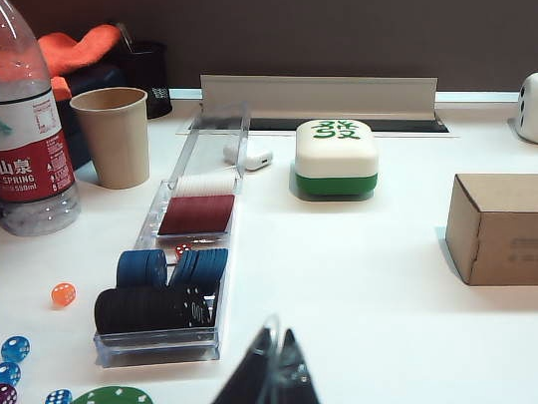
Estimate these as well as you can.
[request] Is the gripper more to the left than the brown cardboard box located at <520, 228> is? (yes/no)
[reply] yes
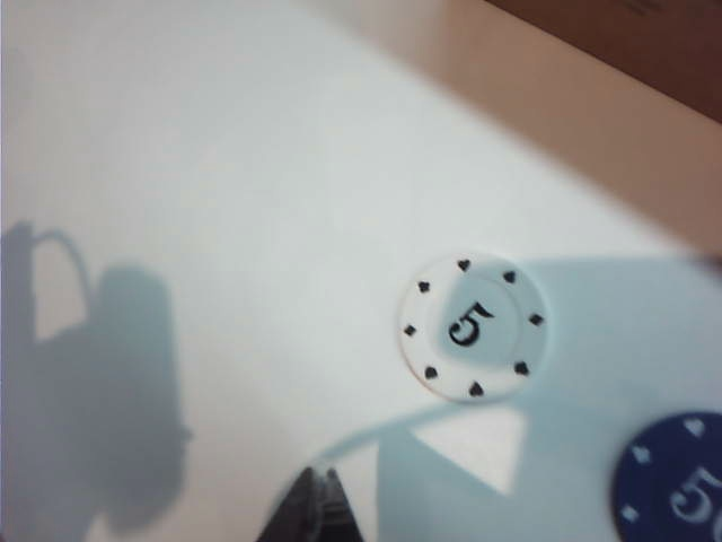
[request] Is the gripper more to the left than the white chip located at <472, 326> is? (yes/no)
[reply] yes
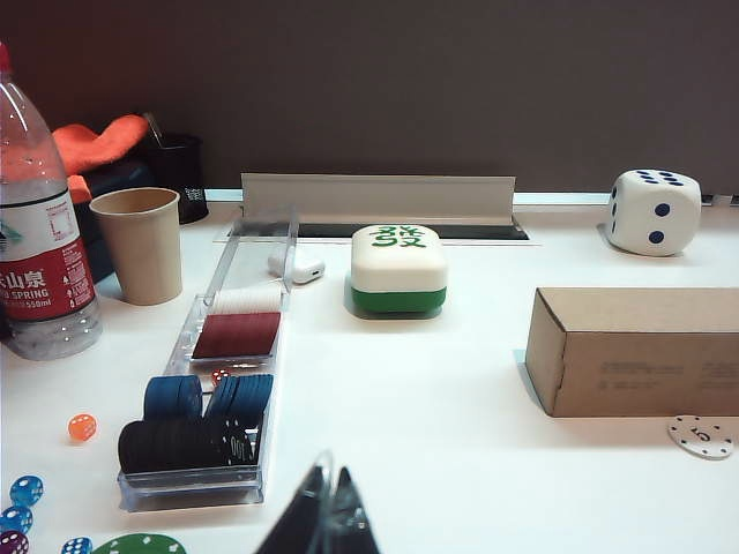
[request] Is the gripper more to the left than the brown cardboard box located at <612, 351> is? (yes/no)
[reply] yes
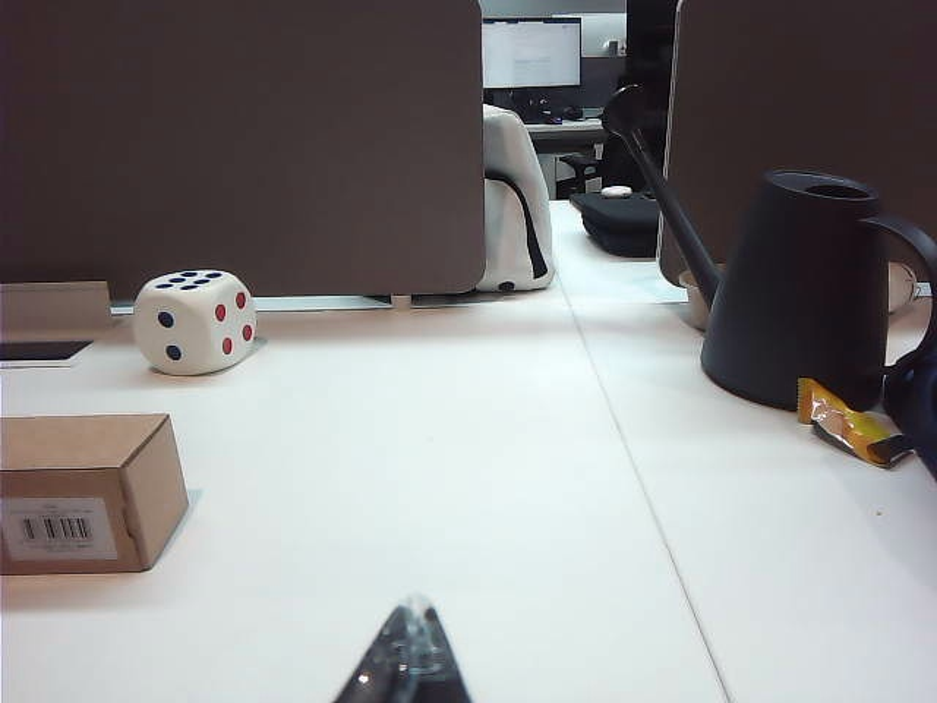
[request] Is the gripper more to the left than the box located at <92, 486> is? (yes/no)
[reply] no
